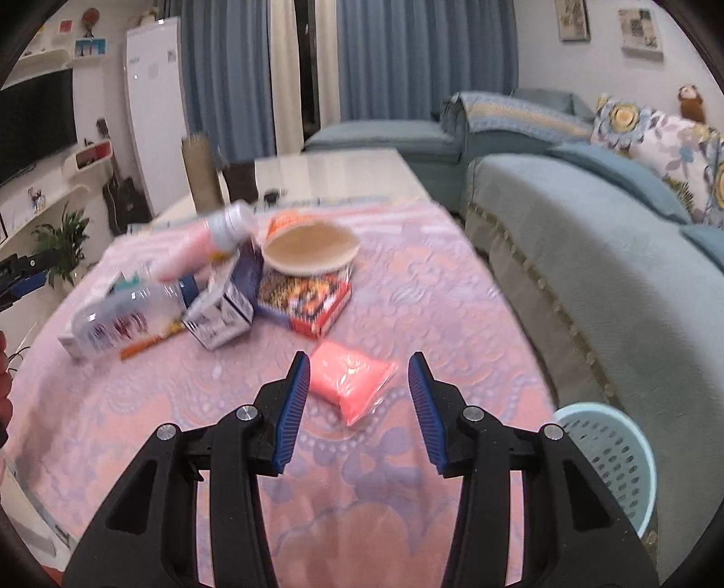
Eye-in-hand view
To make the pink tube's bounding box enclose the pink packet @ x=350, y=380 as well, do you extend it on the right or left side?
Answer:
right
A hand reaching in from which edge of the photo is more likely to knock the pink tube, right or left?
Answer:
left
